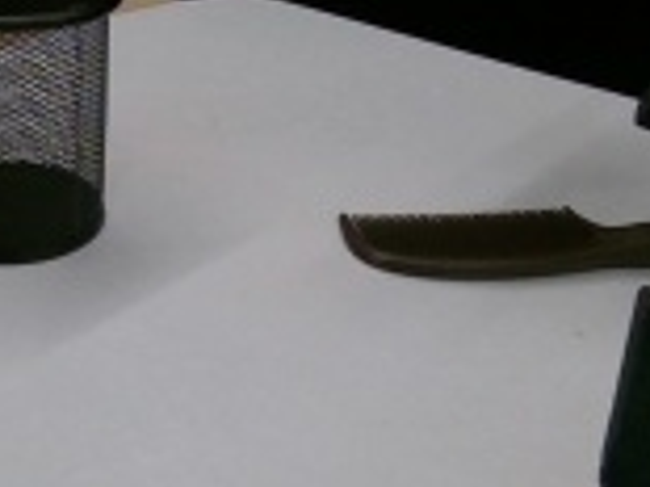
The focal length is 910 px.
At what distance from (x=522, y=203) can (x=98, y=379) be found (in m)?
0.242

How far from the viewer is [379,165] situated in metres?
0.478

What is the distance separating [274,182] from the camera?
0.446 metres

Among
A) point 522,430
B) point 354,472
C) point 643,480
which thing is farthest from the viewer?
point 522,430

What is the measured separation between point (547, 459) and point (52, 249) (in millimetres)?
196

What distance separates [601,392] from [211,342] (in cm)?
13.5

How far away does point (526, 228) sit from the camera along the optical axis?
41.7cm

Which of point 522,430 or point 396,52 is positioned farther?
point 396,52

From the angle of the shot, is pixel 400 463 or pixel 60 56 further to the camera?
pixel 60 56

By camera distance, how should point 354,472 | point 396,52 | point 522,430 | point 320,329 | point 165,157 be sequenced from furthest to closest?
point 396,52, point 165,157, point 320,329, point 522,430, point 354,472

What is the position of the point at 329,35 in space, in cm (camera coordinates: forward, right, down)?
(65.9, 0.0, -14.3)

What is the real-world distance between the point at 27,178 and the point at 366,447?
0.159 meters

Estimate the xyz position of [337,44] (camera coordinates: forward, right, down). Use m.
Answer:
(0.643, 0.005, -0.134)

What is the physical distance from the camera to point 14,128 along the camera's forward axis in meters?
0.322

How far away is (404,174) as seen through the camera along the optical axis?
18.58 inches

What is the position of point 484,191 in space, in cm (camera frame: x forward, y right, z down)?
(46.8, 7.4, -2.4)

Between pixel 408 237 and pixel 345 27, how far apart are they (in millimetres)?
320

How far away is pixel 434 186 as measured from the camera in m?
0.464

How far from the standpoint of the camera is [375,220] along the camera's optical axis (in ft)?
1.354

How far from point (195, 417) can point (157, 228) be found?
12.4cm

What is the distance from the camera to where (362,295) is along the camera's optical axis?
1.206 ft

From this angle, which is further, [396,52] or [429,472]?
[396,52]

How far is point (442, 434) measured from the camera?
30.2 centimetres
